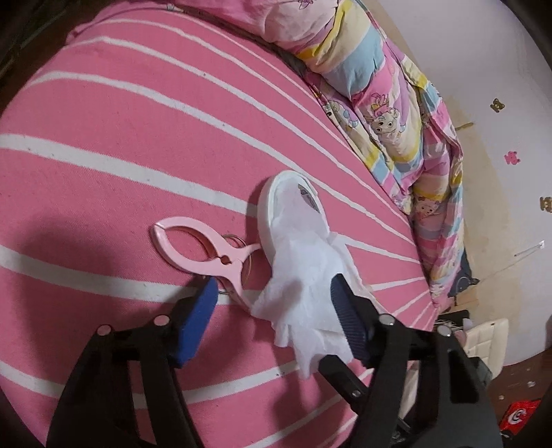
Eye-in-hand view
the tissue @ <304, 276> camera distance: 13.6 centimeters.
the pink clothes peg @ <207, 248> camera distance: 13.0 centimeters.
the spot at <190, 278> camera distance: 11.8 centimeters.
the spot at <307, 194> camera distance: 20.3 centimeters.
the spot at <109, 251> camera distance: 8.6 centimeters.
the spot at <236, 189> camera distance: 15.8 centimeters.
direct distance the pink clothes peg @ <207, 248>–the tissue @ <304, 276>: 6.5 centimeters.
